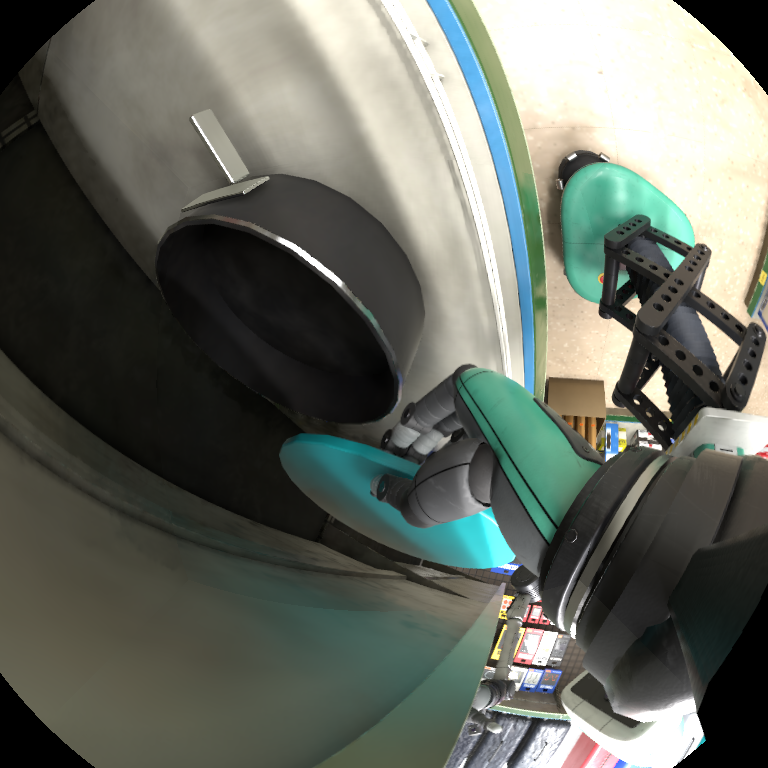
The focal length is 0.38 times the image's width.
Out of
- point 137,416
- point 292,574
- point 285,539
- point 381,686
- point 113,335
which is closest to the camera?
point 381,686

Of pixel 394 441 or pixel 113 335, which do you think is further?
pixel 113 335

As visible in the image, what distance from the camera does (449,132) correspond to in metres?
0.08

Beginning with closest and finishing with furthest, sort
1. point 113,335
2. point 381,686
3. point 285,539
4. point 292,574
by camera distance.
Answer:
point 381,686 → point 292,574 → point 113,335 → point 285,539

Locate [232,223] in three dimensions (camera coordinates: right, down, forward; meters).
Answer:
(-0.077, -0.082, 0.118)

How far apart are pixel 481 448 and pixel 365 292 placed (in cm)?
9.8

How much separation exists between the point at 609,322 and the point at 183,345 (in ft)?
5.47

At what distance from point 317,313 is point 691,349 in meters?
0.64

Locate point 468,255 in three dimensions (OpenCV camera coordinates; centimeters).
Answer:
(5.3, -8.0, 16.3)

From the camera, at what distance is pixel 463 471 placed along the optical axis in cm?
9.3

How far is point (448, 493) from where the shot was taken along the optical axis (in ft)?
0.32

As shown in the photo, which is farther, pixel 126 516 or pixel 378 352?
pixel 378 352

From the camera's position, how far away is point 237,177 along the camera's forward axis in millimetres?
122

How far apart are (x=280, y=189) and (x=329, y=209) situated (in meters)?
0.04

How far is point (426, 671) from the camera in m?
0.11

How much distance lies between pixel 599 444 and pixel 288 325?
2147 mm

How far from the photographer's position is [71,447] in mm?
150

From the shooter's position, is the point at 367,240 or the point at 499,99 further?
the point at 367,240

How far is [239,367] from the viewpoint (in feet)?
1.04

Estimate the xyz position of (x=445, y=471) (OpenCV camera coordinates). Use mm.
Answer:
(22, 31, 98)

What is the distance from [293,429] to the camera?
0.63 m

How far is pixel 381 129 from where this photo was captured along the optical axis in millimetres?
112

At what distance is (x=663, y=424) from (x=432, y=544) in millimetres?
578
